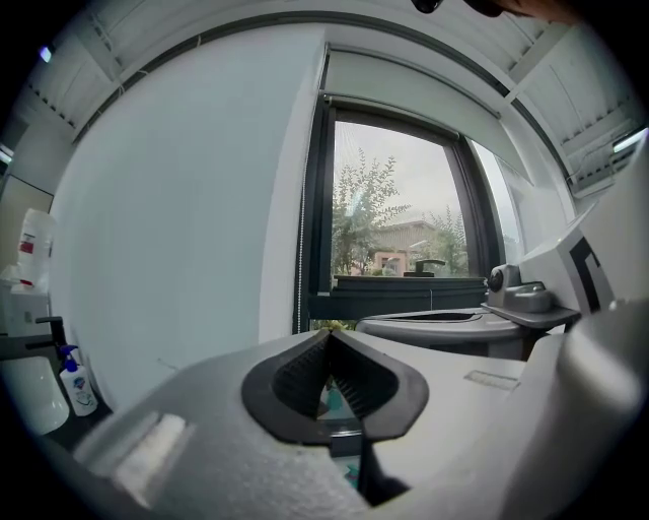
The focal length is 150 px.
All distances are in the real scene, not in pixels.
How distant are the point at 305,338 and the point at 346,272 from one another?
35.1cm

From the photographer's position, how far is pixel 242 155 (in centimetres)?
14.8

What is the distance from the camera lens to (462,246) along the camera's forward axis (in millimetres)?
519

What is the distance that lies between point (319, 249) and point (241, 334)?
12.16 inches

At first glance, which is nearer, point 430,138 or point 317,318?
point 317,318

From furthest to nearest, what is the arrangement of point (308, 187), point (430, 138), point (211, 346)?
point (430, 138)
point (308, 187)
point (211, 346)

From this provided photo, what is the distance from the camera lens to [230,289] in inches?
5.08

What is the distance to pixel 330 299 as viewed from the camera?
402 millimetres

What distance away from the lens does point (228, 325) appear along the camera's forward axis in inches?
4.92

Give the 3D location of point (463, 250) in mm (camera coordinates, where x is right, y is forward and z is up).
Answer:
(581, 517, 32)

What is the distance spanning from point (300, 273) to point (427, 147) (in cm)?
83.5

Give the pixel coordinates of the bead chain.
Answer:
(299, 273)

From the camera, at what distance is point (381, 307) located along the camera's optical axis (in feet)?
1.347

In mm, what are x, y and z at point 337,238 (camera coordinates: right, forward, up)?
(34, 465, 60)

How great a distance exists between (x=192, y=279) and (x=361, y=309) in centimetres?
38.4

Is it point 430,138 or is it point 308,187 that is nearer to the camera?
point 308,187

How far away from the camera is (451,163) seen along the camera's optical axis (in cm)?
55.8

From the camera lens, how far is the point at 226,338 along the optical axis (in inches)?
4.84

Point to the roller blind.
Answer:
(401, 82)
